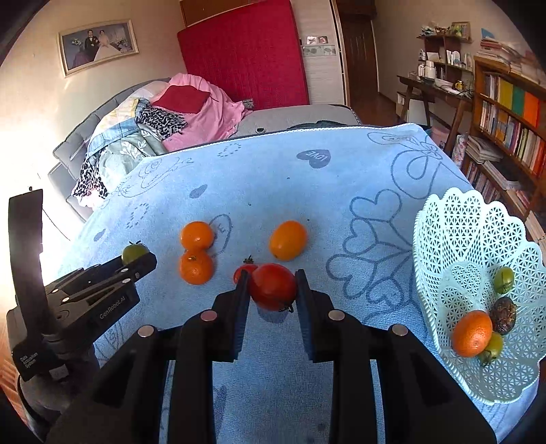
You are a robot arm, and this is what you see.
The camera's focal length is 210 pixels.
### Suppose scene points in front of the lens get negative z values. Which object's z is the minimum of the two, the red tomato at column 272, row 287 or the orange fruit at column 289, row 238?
The orange fruit.

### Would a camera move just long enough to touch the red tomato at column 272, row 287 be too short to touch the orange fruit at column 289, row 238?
Yes.

